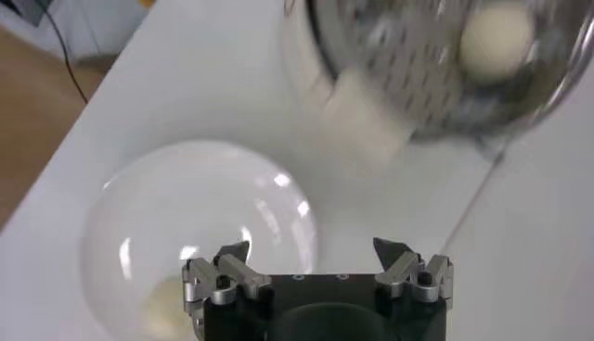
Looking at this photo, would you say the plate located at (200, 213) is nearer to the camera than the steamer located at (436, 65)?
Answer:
nope
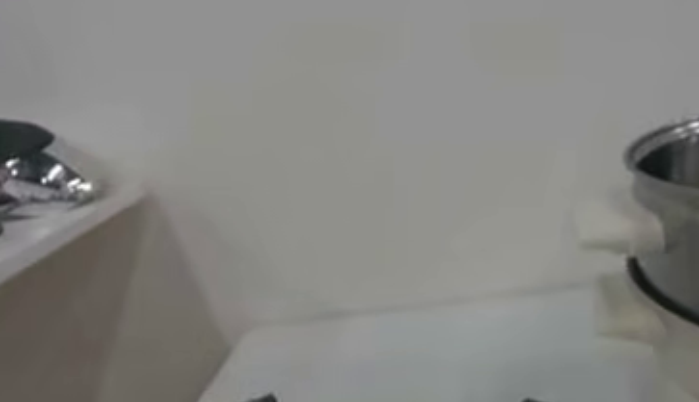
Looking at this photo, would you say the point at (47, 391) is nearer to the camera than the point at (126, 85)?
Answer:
nope
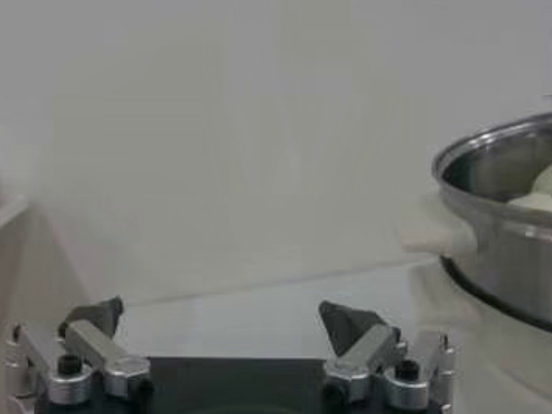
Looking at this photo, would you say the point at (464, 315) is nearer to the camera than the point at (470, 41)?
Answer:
yep
